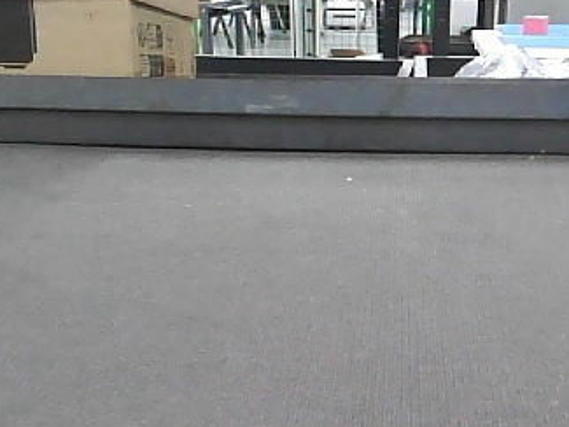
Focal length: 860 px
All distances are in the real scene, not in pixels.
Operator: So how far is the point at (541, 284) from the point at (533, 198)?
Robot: 20.9cm
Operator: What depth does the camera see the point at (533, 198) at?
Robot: 77.7cm
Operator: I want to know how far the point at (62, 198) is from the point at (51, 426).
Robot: 40.6cm
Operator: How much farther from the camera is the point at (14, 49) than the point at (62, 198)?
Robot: 19.4cm
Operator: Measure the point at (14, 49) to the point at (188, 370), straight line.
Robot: 63.6cm
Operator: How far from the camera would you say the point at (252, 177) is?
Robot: 87.5cm
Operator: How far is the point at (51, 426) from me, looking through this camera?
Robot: 43.8cm
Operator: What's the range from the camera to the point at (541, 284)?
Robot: 58.4cm
